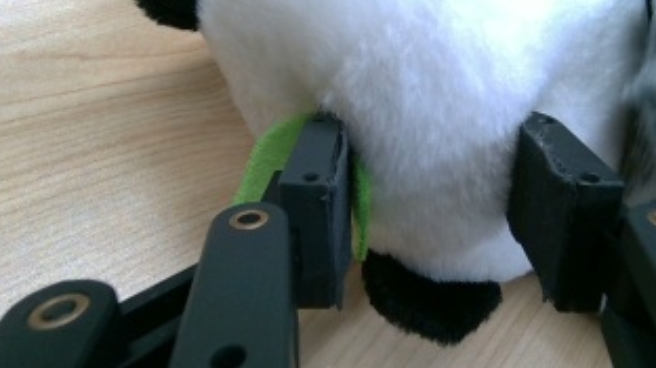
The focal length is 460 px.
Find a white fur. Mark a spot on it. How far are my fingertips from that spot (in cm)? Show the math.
Where the fingertips would meet: at (421, 169), depth ≈ 11.4 cm
White fur: at (427, 9), depth ≈ 8.4 cm
Ahead = object depth − fingertip depth = 8.4 − 11.4 = -3.0 cm
Right of the fingertips ≈ -0.1 cm
Down from the fingertips ≈ -3.1 cm
Distance = √(ahead² + right² + down²) = √((-3.0)² + (-0.1)² + (-3.1)²) = 4.3 cm
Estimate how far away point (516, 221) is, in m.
0.093
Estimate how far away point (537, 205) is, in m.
0.083
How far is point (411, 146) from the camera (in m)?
0.090
